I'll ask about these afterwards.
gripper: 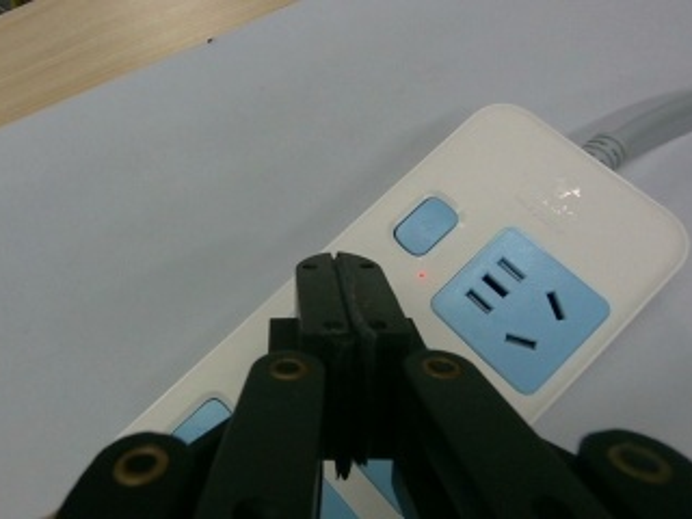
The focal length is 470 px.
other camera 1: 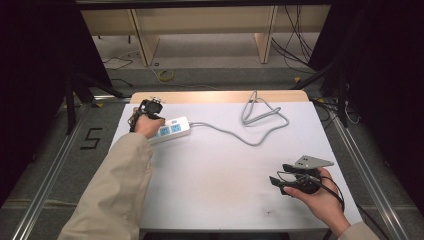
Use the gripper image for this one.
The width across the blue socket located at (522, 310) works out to 34 mm.
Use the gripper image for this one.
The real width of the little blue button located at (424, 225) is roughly 12 mm.
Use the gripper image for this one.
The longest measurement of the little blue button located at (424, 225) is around 19 mm.
